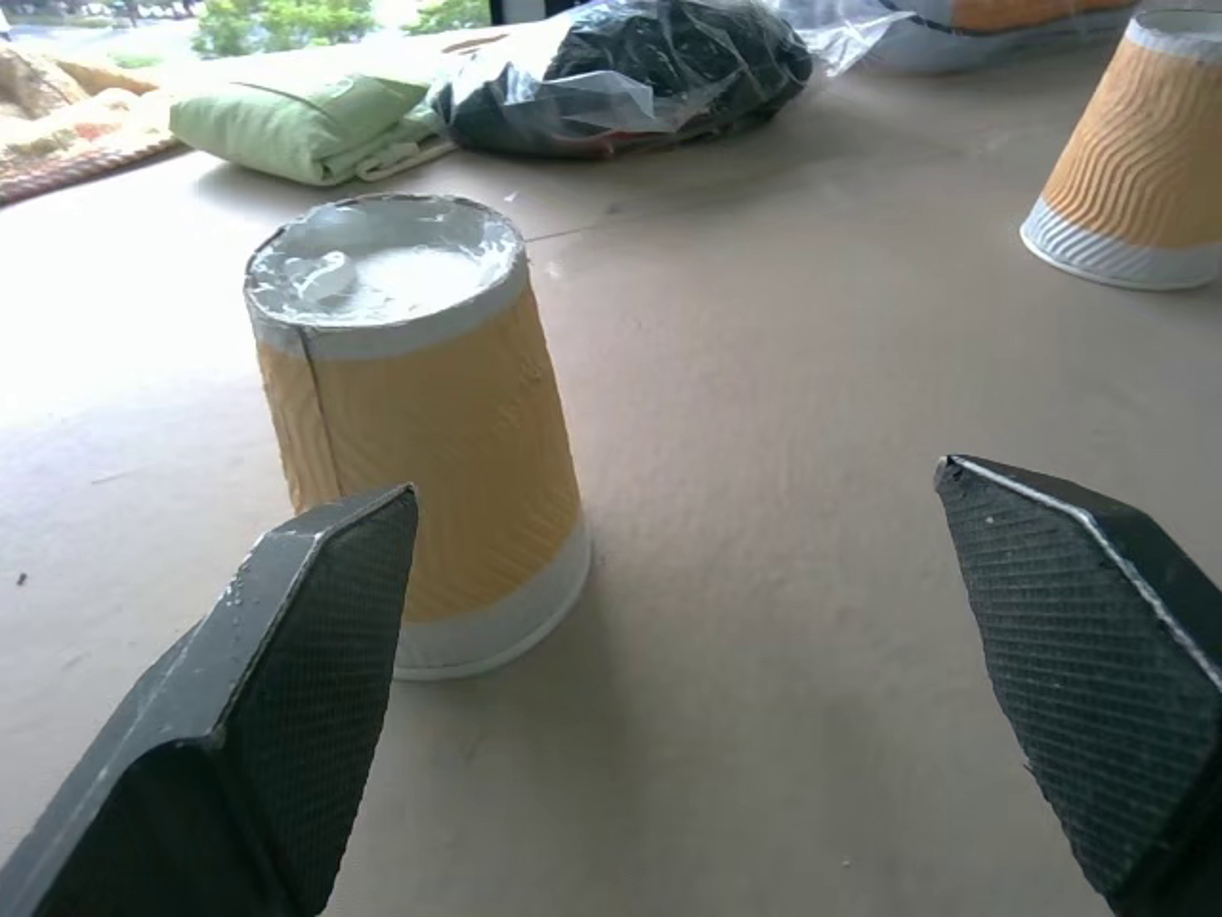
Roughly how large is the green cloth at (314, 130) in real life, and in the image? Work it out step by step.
Actual span: about 12.7 cm
Edge pixels: (174, 134), (421, 127)
Span in the image = sqrt((421 - 174)^2 + (134 - 127)^2) = 247 px
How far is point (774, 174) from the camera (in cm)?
37.1
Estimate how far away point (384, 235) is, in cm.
14.6
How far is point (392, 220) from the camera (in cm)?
14.8
